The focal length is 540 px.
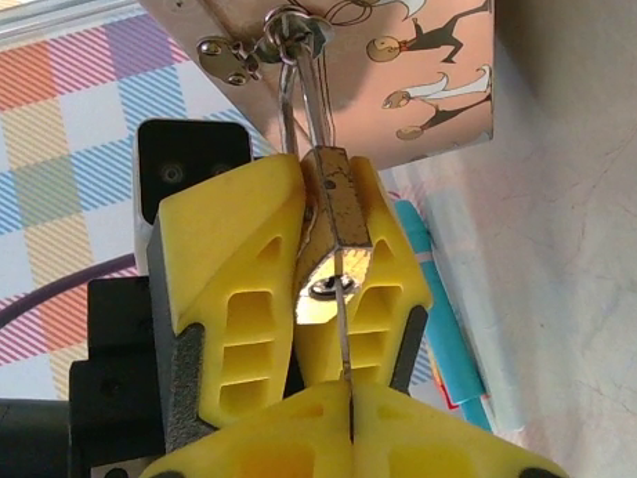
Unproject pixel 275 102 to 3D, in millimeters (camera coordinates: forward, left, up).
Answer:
(172, 14, 44)

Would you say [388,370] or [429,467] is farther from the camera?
[388,370]

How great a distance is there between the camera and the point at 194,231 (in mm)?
115

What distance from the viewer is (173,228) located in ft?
0.39

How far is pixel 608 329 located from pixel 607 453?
79mm

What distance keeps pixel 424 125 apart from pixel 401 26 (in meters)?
0.06

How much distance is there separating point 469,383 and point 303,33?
1.383 feet

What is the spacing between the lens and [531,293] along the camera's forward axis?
0.29m

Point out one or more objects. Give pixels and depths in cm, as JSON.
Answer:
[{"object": "thin grey metal key", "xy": [344, 337], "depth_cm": 11.4}, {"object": "tiny brass-gold padlock", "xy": [330, 235], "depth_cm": 10.0}]

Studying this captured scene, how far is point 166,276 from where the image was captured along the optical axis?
11.5 centimetres

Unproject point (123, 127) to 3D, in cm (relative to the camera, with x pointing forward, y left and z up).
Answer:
(77.7, 27.7, 15.9)

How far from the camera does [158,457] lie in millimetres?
149

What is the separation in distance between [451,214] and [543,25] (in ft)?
0.81

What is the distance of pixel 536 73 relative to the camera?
0.688 feet

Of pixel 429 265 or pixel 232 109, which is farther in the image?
pixel 232 109

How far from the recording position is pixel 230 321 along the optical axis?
0.369 feet

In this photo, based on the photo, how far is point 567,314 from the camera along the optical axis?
0.25m

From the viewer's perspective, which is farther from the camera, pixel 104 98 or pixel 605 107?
pixel 104 98
